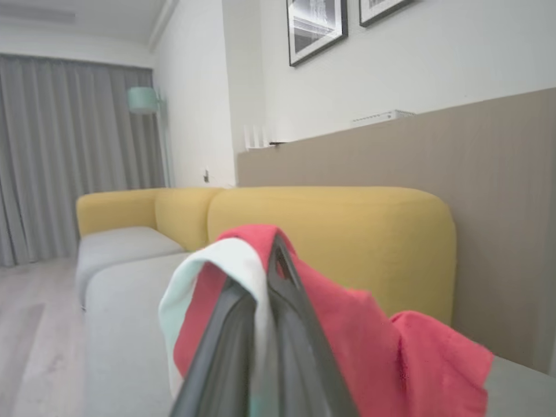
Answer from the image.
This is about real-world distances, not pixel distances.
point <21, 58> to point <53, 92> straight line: 38 cm.
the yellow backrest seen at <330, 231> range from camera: 77 cm.
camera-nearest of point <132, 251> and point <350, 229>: Point <350, 229>.
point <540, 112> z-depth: 64 cm.
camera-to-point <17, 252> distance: 252 cm.
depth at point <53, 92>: 267 cm.
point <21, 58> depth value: 250 cm.
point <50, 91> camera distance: 265 cm.
